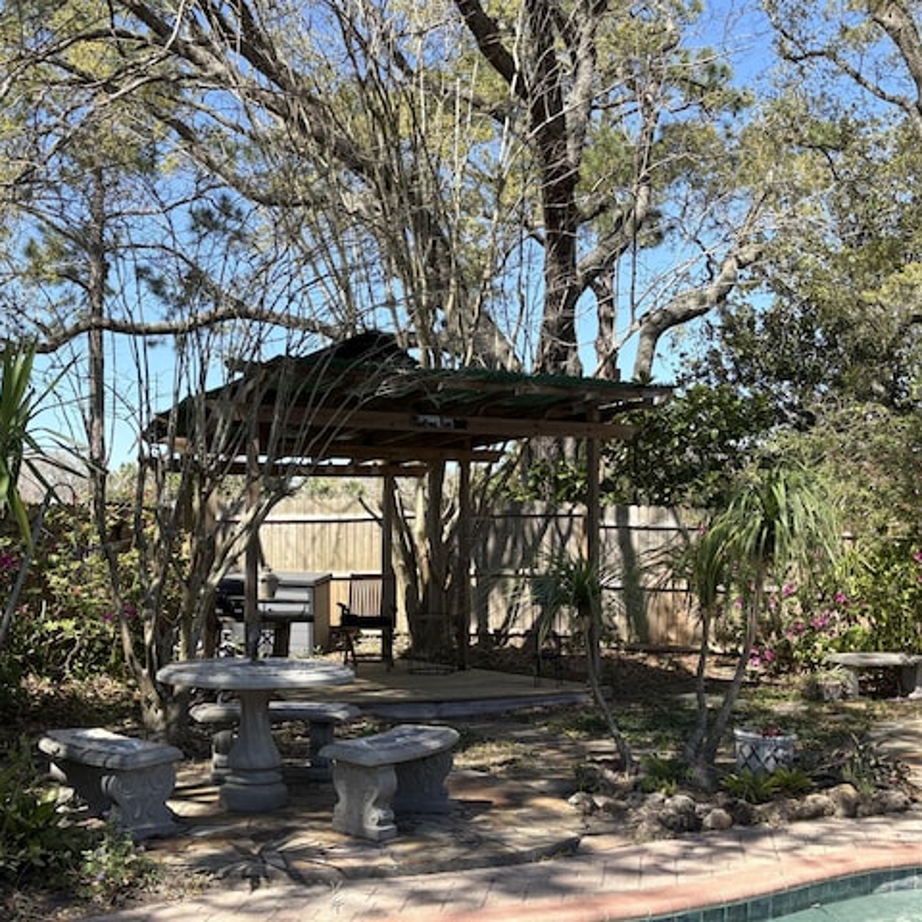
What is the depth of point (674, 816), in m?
5.87
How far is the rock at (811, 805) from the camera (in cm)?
610.5
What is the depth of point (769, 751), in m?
6.52
